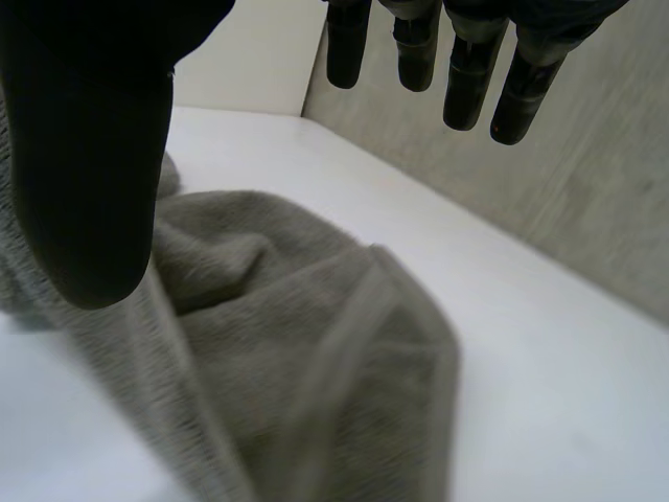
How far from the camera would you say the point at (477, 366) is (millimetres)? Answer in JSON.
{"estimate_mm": 340}

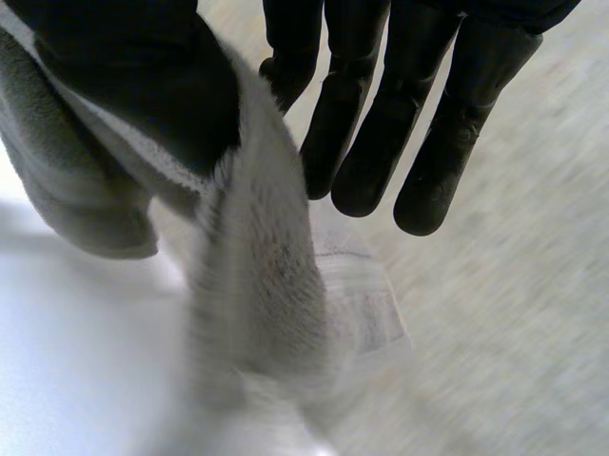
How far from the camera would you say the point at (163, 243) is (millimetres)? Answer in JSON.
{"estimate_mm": 727}

